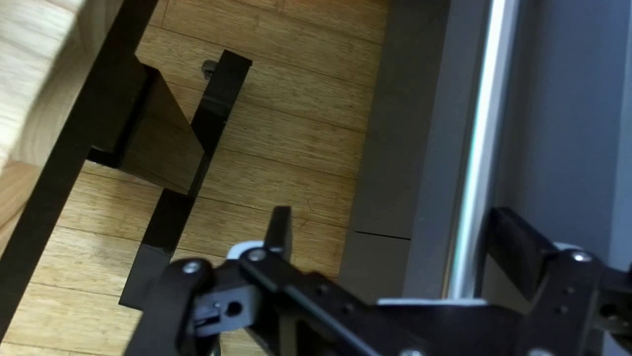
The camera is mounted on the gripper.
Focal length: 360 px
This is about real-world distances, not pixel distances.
dist the spot at pixel (15, 236) to the spot at pixel (36, 19) ... 10.7 centimetres
sensor-to-spot at pixel (155, 49) distance ... 95.6 centimetres
depth reading for the spot at pixel (378, 329) ... 7.5 centimetres
lens-to-spot at pixel (15, 236) distance ... 18.5 centimetres
